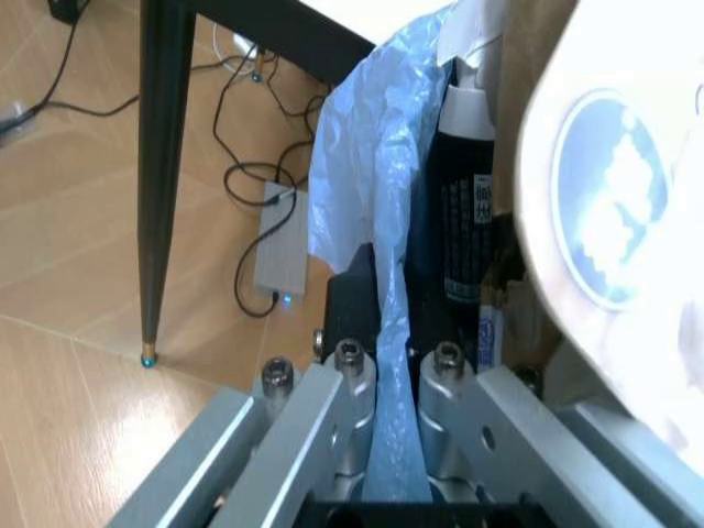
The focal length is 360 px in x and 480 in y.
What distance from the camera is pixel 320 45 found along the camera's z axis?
0.222m

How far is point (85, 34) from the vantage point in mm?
1013

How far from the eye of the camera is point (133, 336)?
2.597ft

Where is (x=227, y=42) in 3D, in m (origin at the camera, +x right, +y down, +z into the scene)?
(-0.413, -0.576, 1.185)

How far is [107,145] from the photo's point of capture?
0.923 m

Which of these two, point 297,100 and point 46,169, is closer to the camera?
point 46,169

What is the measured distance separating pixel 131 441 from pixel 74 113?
66.6 cm

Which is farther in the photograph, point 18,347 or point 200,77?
point 200,77

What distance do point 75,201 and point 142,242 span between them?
50.3 centimetres

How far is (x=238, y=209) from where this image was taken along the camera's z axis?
0.990 m

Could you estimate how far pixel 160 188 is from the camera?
1.464 ft

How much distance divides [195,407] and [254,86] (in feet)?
2.566

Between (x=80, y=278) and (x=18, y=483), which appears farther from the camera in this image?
(x=80, y=278)

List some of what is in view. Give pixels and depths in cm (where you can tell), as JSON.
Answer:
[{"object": "crinkled light-blue bag", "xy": [374, 165]}, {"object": "black table leg", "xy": [165, 165], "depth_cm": 42.6}]

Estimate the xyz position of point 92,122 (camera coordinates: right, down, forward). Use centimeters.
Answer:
(-68.2, -29.5, 93.0)

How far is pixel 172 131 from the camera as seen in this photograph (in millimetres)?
398

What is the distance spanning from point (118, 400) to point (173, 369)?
11.2cm

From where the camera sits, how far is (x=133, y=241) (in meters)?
0.861
